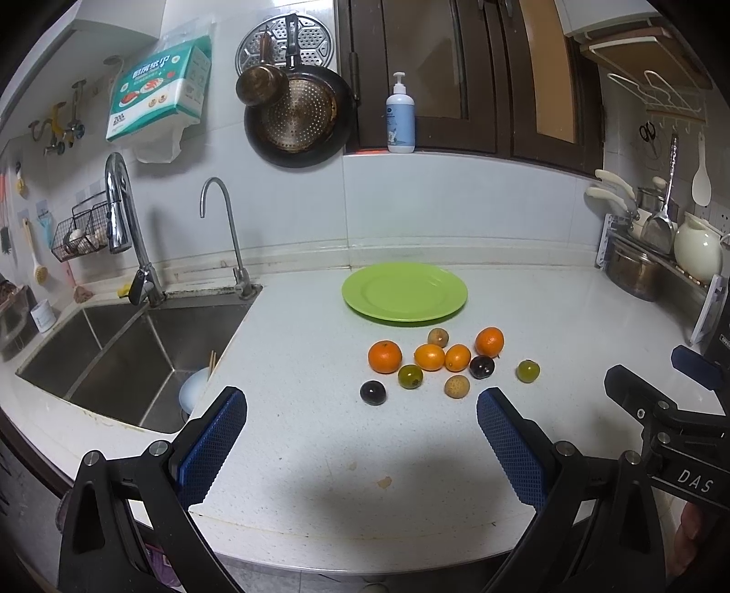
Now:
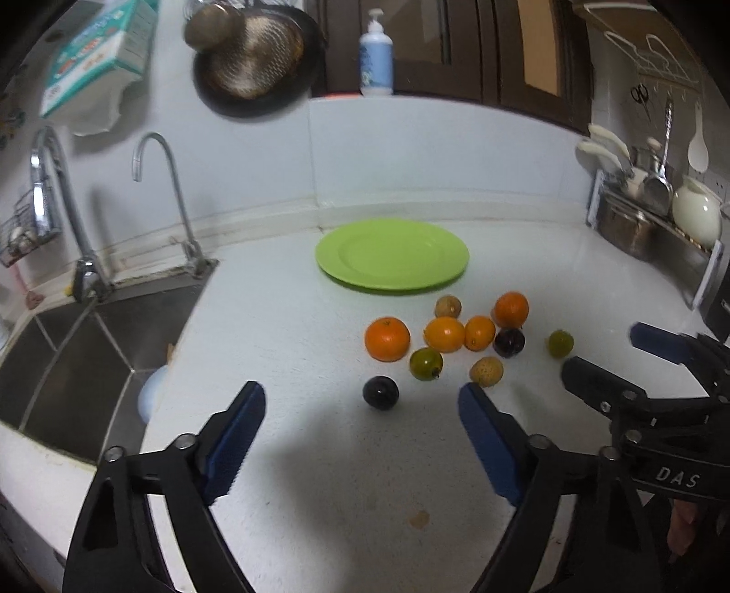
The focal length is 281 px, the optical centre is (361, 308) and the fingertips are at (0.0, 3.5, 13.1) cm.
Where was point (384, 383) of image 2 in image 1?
[375, 386]
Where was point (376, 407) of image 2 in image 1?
[368, 402]
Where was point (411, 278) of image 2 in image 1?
[416, 312]
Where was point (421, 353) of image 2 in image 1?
[407, 368]
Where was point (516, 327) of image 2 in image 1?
[490, 355]
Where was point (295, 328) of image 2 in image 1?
[319, 344]
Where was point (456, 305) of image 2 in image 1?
[444, 336]
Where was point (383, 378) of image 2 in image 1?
[375, 382]
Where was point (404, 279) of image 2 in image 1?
[409, 313]
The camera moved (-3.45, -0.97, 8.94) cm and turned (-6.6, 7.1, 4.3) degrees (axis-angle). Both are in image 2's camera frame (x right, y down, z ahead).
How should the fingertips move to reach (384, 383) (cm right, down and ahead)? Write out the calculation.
Match in image 1: (375, 386)
Lens distortion: small
Without the rotation = (375, 386) rotated by (6.6, -7.1, -4.3) degrees = (345, 352)
Parallax in x = 345 − 384 = -39 px
Pixels from centre = 345 − 361 = -16 px
Depth = (focal length × move right − pixels from centre × move ahead) / parallax = (281 × (-3.45) − (-16) × 8.94) / (-39) = (-969.45 − (-143.04)) / (-39) = -826.41 / (-39) = 21.2 cm
Right of the camera ≈ 1.8 cm
Down from the camera ≈ 5.8 cm
Offset = (right, down, depth) − fingertips = (1.8, 5.8, 21.2) − (0.0, 3.5, 13.1) = (1.8, 2.3, 8.1) cm
Between the fingers? no
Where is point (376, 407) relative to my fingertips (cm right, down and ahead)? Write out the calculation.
Match in image 1: (368, 402)
Lens distortion: small
Without the rotation = (368, 402) rotated by (6.6, -7.1, -4.3) degrees = (339, 368)
Parallax in y = 368 − 407 = -39 px
Pixels from centre = 368 − 308 = 60 px
Depth = (focal length × move down − pixels from centre × move ahead) / parallax = (281 × (-0.97) − 60 × 8.94) / (-39) = (-272.57 − 536.4) / (-39) = -808.97 / (-39) = 20.7 cm
Right of the camera ≈ 1.2 cm
Down from the camera ≈ 7.6 cm
Offset = (right, down, depth) − fingertips = (1.2, 7.6, 20.7) − (0.0, 3.5, 13.1) = (1.2, 4.1, 7.6) cm
Between the fingers? no
